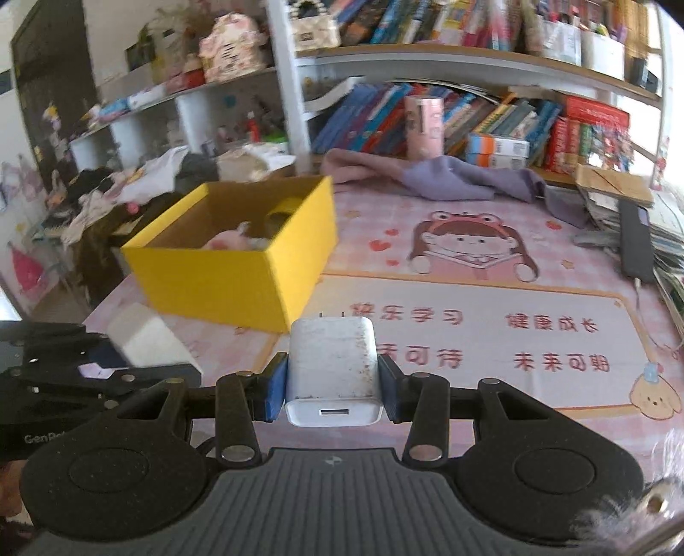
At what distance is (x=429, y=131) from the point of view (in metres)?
0.613

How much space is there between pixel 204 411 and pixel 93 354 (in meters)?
0.143

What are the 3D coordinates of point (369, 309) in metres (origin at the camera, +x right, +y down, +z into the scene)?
(0.046, 0.029, 0.392)

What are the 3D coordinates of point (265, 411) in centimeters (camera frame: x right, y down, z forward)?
(-2.1, 3.9, 9.2)

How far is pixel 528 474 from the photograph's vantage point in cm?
4.4

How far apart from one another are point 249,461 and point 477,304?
1.238 feet

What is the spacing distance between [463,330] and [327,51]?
641 mm

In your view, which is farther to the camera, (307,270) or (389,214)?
(389,214)

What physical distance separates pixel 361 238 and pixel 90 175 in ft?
3.161

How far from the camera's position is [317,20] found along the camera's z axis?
0.526 m

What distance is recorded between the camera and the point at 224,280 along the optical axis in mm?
341

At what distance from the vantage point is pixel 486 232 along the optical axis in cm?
50.5

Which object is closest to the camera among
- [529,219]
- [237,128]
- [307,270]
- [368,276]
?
[307,270]

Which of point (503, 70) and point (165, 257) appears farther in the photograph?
point (503, 70)

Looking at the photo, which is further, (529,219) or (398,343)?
(529,219)

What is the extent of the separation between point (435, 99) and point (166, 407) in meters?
0.711

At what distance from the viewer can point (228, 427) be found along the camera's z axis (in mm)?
65

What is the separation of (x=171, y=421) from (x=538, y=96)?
91.0cm

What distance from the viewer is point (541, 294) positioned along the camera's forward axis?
1.216 feet

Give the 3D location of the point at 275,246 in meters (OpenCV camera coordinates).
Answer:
(-0.057, -0.039, 0.316)

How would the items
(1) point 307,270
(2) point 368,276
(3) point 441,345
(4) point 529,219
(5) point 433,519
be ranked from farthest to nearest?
(4) point 529,219 → (2) point 368,276 → (1) point 307,270 → (3) point 441,345 → (5) point 433,519

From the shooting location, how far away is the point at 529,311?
350 millimetres

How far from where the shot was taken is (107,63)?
93.3cm
